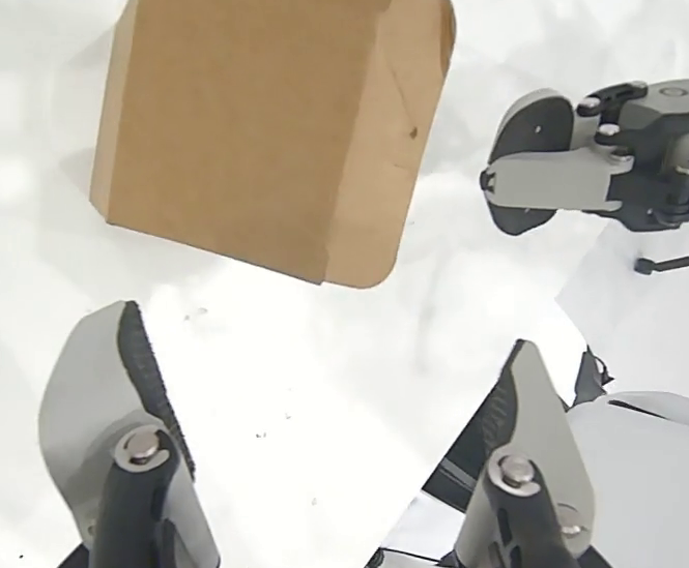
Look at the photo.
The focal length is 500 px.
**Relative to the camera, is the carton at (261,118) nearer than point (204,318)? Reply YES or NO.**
YES.

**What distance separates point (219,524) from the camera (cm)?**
30.2 cm.

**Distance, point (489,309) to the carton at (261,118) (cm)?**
27.5 cm.

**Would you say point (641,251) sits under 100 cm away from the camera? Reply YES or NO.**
NO.

